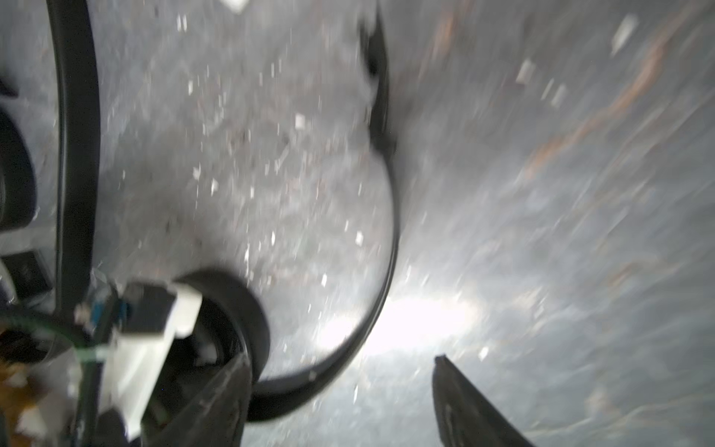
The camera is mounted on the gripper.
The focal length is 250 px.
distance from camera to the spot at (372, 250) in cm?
Maybe 21.0 centimetres.

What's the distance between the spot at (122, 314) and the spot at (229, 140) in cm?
15.3 centimetres or so.

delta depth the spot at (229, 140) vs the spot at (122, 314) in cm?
Something like 6.2 centimetres.

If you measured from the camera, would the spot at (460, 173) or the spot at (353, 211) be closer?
The spot at (460, 173), by the look of it.

